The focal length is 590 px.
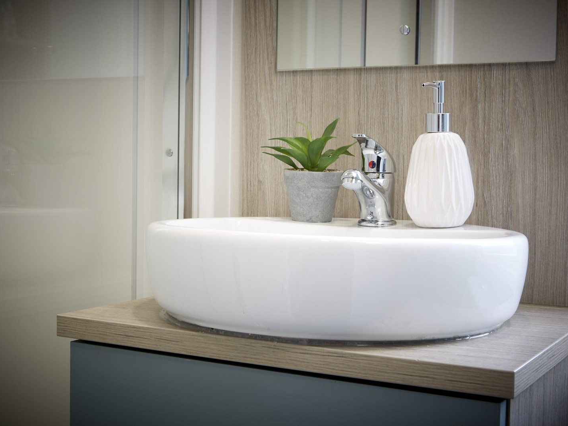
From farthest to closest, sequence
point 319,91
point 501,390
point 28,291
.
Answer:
point 319,91 > point 28,291 > point 501,390

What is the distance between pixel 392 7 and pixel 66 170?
62 cm

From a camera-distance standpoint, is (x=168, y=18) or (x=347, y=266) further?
(x=168, y=18)

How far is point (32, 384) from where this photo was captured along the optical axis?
0.94 meters

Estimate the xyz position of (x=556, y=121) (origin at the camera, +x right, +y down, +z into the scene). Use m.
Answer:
(0.43, -0.14, 0.94)

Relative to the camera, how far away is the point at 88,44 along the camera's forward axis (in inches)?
39.0

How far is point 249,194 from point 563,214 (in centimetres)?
56

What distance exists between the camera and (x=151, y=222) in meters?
1.15

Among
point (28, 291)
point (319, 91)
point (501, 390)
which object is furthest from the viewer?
point (319, 91)

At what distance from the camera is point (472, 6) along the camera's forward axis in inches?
38.9

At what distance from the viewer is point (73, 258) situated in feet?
3.23

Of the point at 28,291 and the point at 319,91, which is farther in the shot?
the point at 319,91

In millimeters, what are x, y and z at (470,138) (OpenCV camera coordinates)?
(310, -123, 990)

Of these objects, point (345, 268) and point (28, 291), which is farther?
point (28, 291)

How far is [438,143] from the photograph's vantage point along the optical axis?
0.90m

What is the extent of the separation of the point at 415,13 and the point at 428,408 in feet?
2.26

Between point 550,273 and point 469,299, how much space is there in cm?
38

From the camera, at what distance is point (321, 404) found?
65cm

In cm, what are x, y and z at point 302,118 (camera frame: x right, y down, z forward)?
(3, -18, 112)

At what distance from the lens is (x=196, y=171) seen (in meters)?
1.16

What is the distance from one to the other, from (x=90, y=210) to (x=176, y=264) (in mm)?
386

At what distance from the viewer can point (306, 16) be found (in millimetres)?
1109
